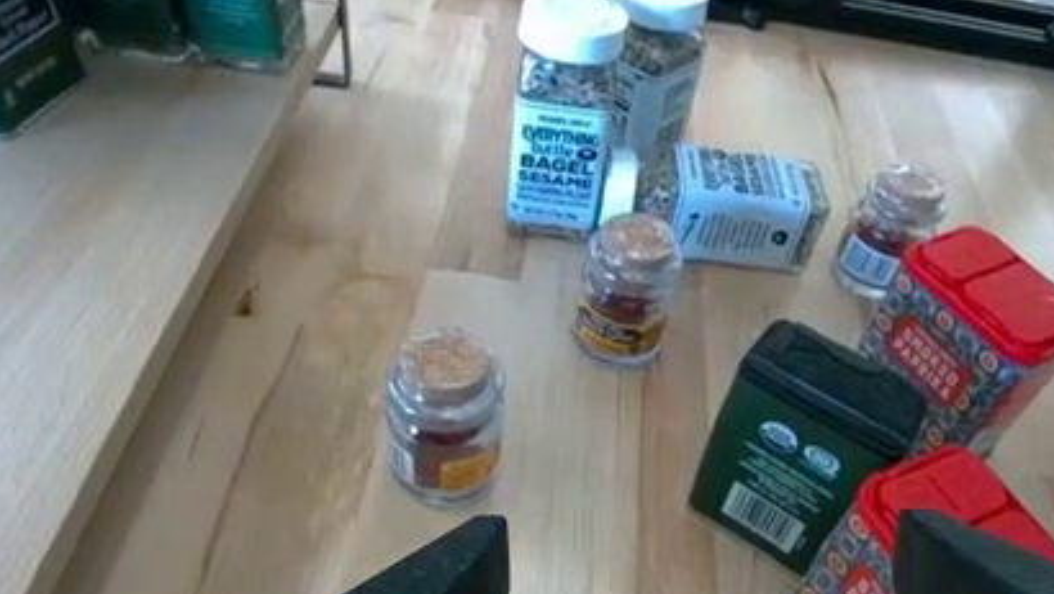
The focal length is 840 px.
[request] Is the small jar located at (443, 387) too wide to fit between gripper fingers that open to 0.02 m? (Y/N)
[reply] Y
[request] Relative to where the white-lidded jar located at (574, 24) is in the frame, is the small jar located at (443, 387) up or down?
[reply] down
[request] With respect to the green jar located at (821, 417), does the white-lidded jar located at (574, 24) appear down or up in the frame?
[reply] up
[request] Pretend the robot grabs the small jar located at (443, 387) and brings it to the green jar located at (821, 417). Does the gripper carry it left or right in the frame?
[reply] right
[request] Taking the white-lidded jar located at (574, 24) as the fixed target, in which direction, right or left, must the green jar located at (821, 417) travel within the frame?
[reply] left
